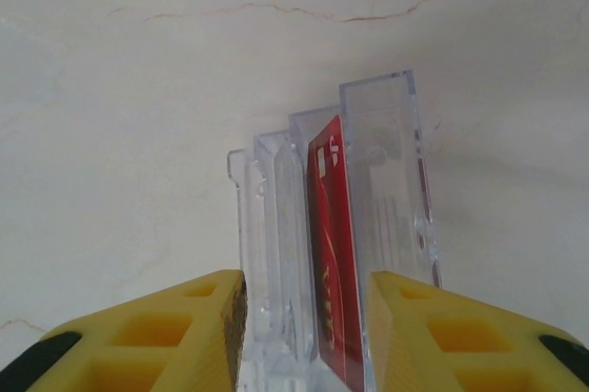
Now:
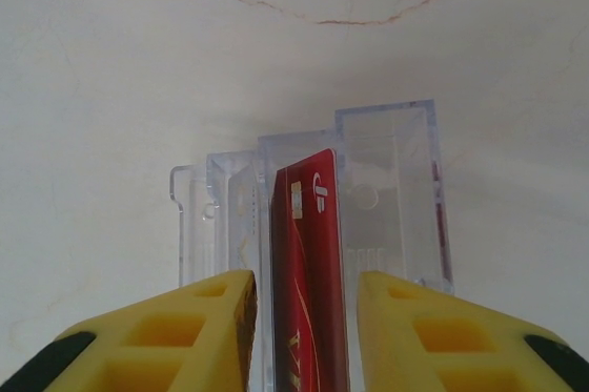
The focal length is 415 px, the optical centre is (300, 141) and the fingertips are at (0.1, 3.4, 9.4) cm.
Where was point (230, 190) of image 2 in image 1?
[275, 167]
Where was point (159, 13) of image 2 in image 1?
[212, 27]
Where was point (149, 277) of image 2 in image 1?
[217, 247]
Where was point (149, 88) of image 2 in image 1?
[208, 89]
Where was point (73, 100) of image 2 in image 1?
[148, 105]
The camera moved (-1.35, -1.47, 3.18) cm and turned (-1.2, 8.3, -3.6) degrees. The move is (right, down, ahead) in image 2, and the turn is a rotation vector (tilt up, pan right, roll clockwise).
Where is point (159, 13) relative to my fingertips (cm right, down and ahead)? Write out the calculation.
Match in image 1: (212, 27)
Lens distortion: small
Corrected for the turn = (212, 27) rotated by (1.2, -8.3, 3.6) degrees = (154, 5)
Shift in y = 5 - 13 = -8 px, too small to triangulate
Depth by eye ≈ 22.3 cm
Right of the camera ≈ -7.7 cm
Down from the camera ≈ -7.0 cm
Offset = (right, down, depth) - fingertips = (-7.7, -7.0, 22.3) - (0.1, 3.4, 9.4) = (-7.8, -10.4, 12.9) cm
Would closing now pinch that exact spot? no
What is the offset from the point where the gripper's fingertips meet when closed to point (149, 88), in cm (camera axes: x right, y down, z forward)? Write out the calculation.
Match in image 1: (208, 89)
Lens distortion: small
Corrected for the turn = (208, 89) rotated by (1.2, -8.3, 3.6) degrees = (146, 70)
Shift in y = 70 - 88 = -18 px
Pixels from centre = 70 - 141 = -71 px
Depth = (focal length × move down - pixels from centre × move ahead) / shift = (415 × (-1.47) - (-71) × 3.18) / (-18) = (-610.05 - (-225.78)) / (-18) = -384.27 / (-18) = 21.3 cm
Right of the camera = (x - centre x) × depth / focal length = (149 - 300) × 21.3 / 415 = -7.8 cm
Down from the camera = (y - centre y) × depth / focal length = (88 - 141) × 21.3 / 415 = -2.7 cm
Offset = (right, down, depth) - fingertips = (-7.8, -2.7, 21.3) - (0.1, 3.4, 9.4) = (-7.9, -6.1, 11.9) cm
Would closing now pinch that exact spot? no
